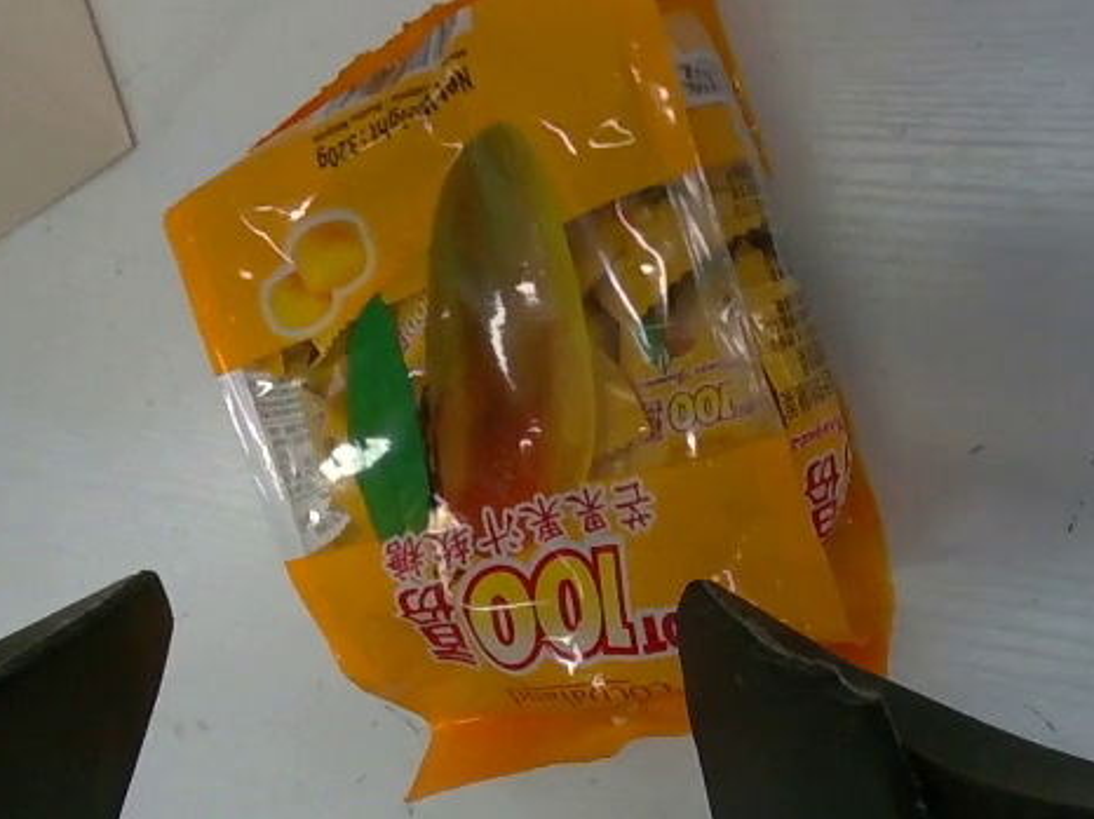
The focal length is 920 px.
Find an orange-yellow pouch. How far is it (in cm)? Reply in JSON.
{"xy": [498, 308], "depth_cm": 18.9}
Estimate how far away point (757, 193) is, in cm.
17.4
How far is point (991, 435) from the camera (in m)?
0.205
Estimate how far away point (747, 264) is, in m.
0.168
